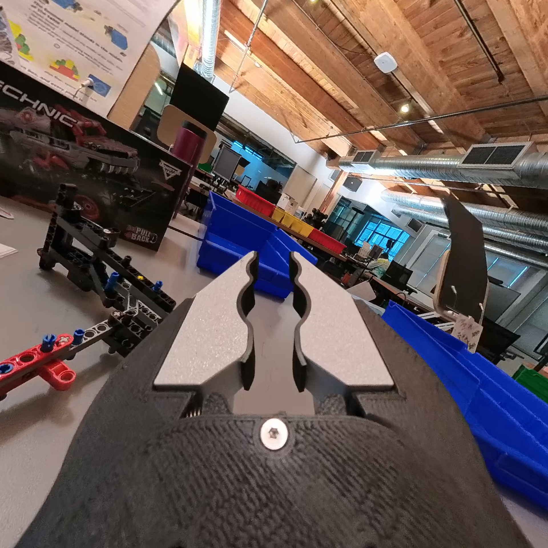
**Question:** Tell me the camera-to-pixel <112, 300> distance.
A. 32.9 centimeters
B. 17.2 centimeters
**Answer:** B.

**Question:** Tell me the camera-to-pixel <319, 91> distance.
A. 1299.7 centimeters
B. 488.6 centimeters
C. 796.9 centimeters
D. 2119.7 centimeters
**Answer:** B.

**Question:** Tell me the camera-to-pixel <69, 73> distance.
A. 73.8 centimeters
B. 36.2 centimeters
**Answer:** B.

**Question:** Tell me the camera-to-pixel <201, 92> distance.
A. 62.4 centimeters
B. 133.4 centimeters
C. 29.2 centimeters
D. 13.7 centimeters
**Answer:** B.

